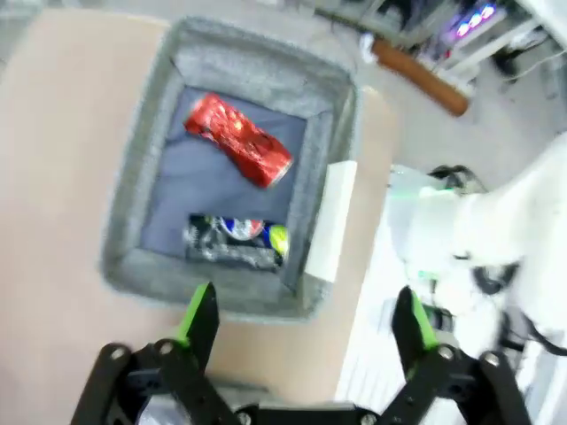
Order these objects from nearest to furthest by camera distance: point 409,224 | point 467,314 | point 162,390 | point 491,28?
point 162,390
point 409,224
point 467,314
point 491,28

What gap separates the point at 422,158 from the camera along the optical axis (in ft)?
4.83

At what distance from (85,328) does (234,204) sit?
0.25m

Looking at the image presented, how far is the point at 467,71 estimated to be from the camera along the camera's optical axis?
1.45 m

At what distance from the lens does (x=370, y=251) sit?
0.43 metres

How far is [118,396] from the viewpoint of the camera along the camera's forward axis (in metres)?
0.07

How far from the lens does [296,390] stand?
39.0cm

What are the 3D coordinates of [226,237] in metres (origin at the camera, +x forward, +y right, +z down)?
(0.334, -0.060, 0.022)

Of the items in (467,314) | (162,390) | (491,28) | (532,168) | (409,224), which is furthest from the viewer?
(491,28)

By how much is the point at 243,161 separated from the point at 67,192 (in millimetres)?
223

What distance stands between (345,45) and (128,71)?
1349 mm

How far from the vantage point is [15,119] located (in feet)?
1.02

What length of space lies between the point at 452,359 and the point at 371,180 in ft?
1.21

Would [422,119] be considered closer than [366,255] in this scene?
No

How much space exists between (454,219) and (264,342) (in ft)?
1.07

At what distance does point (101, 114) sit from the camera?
0.35m

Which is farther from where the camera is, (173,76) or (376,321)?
(376,321)

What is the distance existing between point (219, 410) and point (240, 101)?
374mm

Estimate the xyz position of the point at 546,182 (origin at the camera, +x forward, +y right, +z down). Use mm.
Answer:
(283, 306, -40)

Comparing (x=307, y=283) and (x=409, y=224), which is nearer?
(x=307, y=283)

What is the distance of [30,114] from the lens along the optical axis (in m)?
0.32

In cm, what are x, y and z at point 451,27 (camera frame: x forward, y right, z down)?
(118.0, 79.2, -89.4)

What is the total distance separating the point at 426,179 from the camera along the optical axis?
61.1 cm
